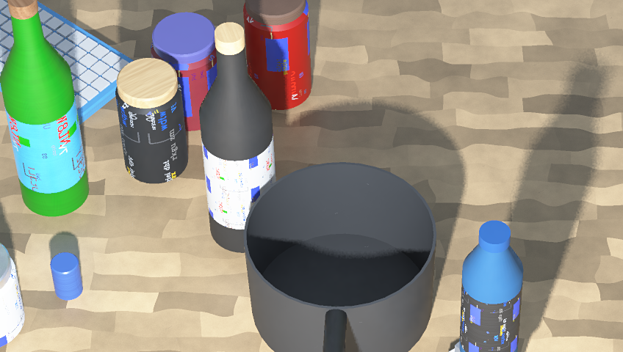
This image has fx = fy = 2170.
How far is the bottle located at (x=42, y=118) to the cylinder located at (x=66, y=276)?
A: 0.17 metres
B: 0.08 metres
A
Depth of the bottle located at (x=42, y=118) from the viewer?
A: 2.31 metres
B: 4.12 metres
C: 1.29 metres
A
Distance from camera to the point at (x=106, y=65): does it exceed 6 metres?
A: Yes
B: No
B
